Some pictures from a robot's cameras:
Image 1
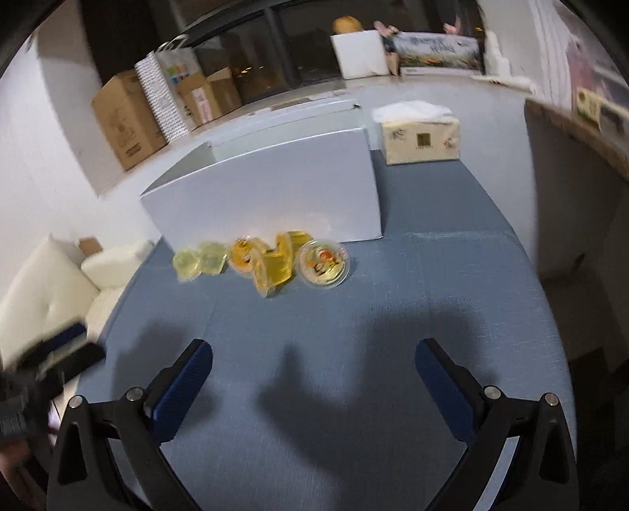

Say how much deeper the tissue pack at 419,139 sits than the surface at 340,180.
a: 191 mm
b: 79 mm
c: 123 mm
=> c
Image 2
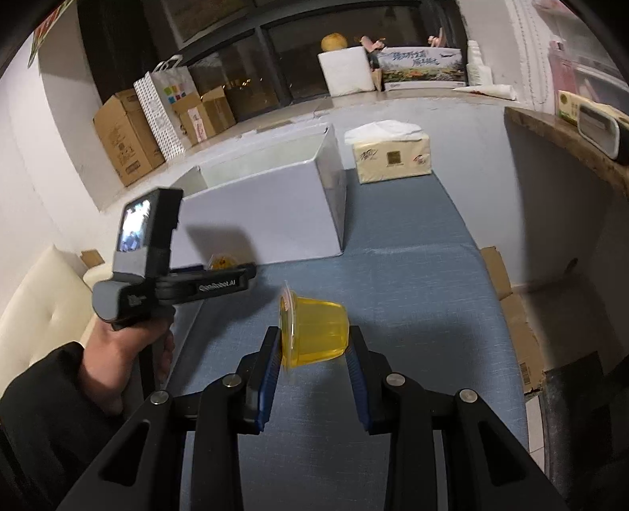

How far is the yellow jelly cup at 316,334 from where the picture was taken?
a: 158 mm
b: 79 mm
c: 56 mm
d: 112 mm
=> d
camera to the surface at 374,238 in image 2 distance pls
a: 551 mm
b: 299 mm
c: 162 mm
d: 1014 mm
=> b
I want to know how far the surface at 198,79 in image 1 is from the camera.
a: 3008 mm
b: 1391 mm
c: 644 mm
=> c
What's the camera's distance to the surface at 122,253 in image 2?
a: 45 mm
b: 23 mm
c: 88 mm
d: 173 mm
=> d
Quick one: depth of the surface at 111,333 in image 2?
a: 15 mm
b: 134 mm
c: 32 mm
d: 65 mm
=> b
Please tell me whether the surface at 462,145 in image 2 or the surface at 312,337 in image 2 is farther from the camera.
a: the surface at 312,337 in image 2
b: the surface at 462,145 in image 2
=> b
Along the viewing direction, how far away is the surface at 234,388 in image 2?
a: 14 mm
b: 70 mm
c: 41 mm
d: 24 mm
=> b
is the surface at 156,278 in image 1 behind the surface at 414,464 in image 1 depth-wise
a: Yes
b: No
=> a
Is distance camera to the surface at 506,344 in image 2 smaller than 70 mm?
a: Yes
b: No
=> b
